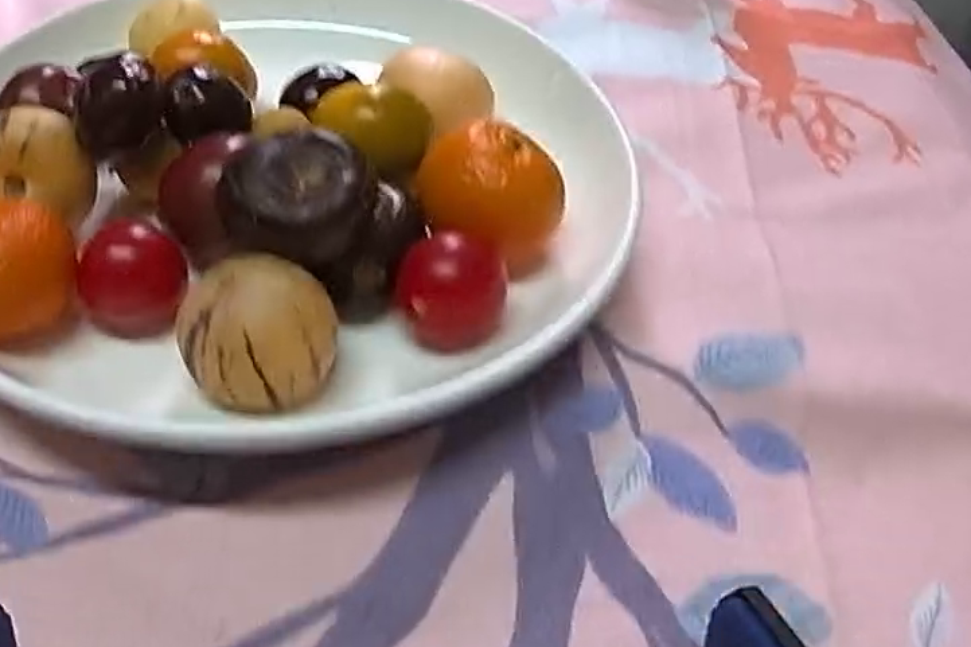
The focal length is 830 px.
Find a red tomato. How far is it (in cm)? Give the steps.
Location: (447, 289)
Edge pixels: (450, 232), (450, 351)
Size in the image = 351 - 232 = 119 px
True size ~ 3.4 cm
Depth = focal length * true size / size in the image = 830 * 3.4 / 119 = 23.7 cm
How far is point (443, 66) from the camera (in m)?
0.291
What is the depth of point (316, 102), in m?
0.288
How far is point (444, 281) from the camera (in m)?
0.225
